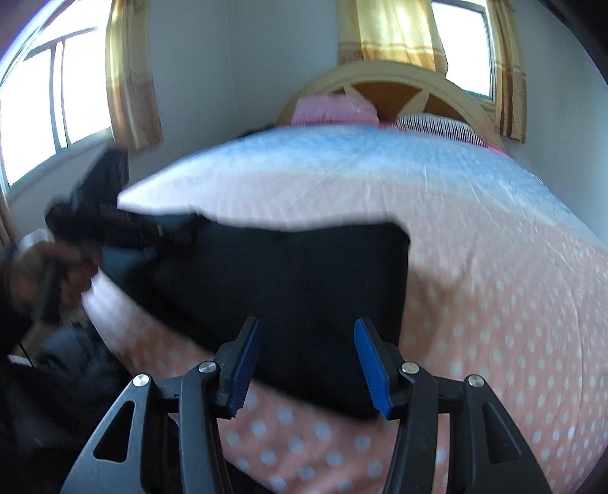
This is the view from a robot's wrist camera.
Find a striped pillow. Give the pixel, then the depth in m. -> column 436, row 127, 1.11m
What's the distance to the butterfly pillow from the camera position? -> Not in the image
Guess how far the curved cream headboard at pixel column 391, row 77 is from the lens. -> Around 1.24m
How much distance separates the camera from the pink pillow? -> Around 1.24m
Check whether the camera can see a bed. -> Yes
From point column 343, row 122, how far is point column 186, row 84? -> Around 1.34m
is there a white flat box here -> No
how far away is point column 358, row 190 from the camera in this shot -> Around 0.37m
